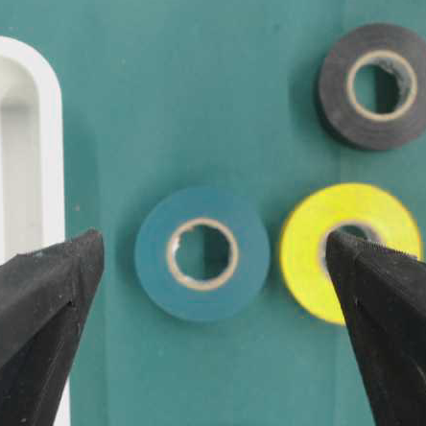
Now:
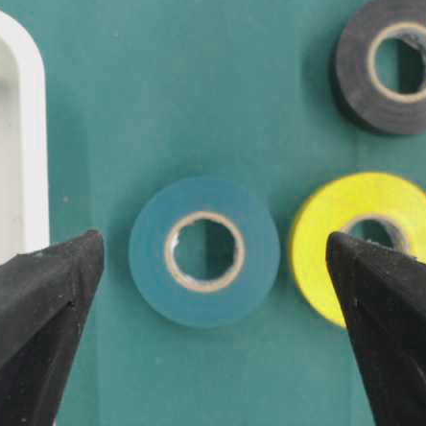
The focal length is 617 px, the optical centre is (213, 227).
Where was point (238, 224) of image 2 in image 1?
[232, 229]
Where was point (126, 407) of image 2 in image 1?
[132, 396]
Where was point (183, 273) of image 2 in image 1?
[184, 274]
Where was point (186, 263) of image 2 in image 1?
[186, 264]
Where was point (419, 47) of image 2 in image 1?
[394, 72]
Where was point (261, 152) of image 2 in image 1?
[253, 165]
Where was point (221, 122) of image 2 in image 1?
[217, 139]
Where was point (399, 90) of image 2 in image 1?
[376, 111]
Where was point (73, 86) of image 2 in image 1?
[85, 107]
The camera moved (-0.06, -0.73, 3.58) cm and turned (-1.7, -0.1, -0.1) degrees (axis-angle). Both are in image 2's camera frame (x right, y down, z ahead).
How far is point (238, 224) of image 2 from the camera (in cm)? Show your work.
In image 1: (232, 229)
Lens distortion: small
With the camera's turn undone = (232, 229) rotated by (1.7, 0.1, 0.1) degrees = (233, 211)
Parallax in y = 211 − 224 = -13 px
Pixels from centre = 211 − 227 = -16 px
Depth = (focal length × move down − pixels from centre × move ahead) ÷ parallax = (617 × (-0.73) − (-16) × 3.58) ÷ (-13) = (-450.41 − (-57.28)) ÷ (-13) = -393.13 ÷ (-13) = 30.2 cm
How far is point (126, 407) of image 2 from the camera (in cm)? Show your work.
In image 1: (132, 396)
Lens distortion: small
With the camera's turn undone = (132, 396) rotated by (1.7, 0.1, 0.1) degrees = (133, 376)
Parallax in y = 376 − 407 = -31 px
Pixels from centre = 376 − 227 = 149 px
Depth = (focal length × move down − pixels from centre × move ahead) ÷ parallax = (617 × (-0.73) − 149 × 3.58) ÷ (-31) = (-450.41 − 533.42) ÷ (-31) = -983.83 ÷ (-31) = 31.7 cm
